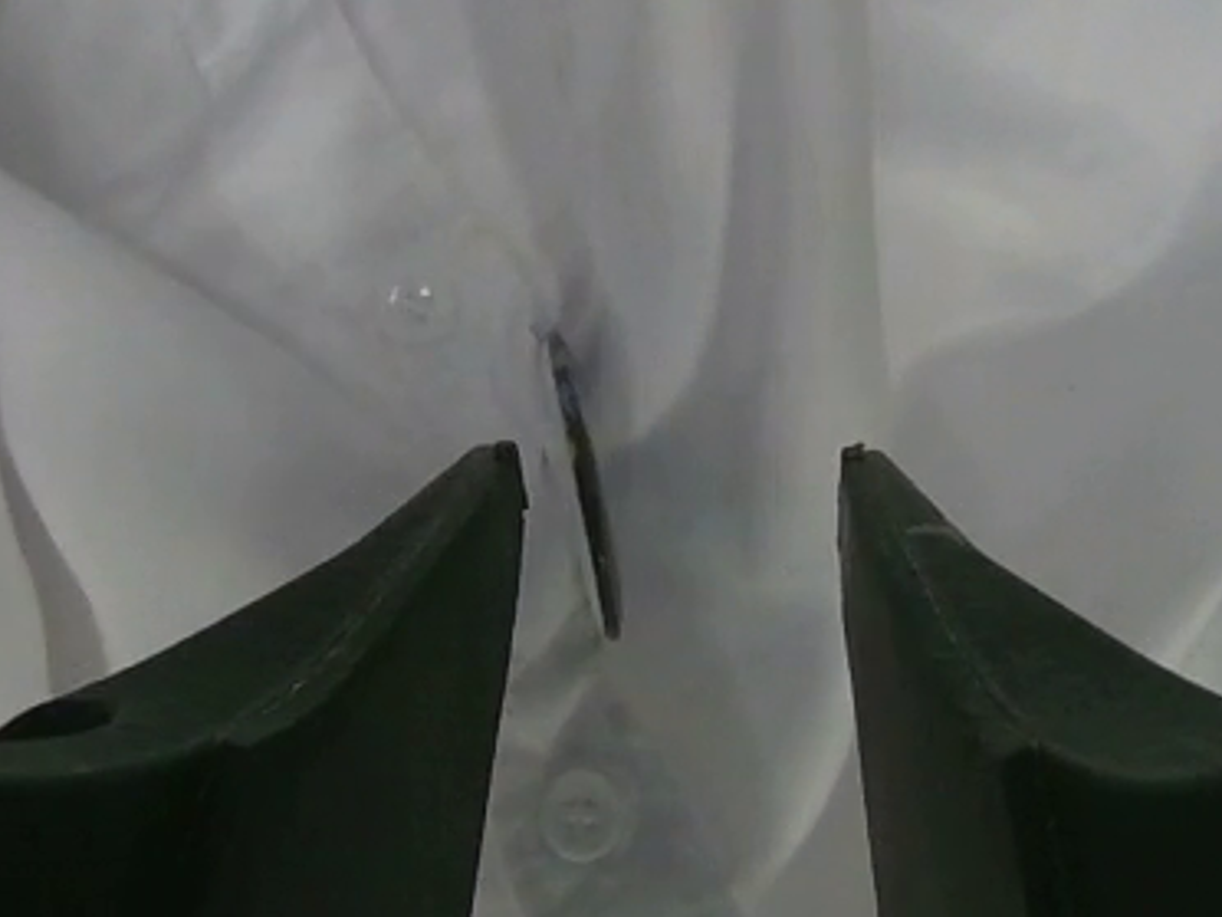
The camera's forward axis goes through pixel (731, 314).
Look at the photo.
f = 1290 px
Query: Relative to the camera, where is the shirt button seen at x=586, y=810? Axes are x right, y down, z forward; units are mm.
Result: -19, 63, 164
